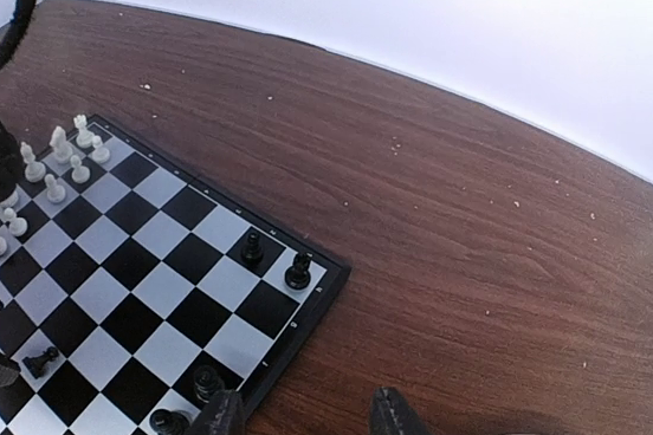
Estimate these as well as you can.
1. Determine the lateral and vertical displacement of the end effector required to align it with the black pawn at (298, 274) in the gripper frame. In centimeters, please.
left: 0.3 centimeters, down: 6.6 centimeters
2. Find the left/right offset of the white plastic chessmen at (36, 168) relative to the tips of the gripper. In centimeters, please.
left: 22.5 centimeters
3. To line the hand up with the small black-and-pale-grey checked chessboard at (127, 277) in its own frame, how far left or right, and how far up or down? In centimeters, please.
left: 12.0 centimeters, down: 6.6 centimeters
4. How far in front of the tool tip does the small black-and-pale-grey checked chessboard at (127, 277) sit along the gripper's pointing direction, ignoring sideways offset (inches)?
5.7 inches
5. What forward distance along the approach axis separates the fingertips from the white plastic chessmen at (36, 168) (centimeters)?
20.9 centimeters
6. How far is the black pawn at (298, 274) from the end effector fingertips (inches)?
6.7 inches
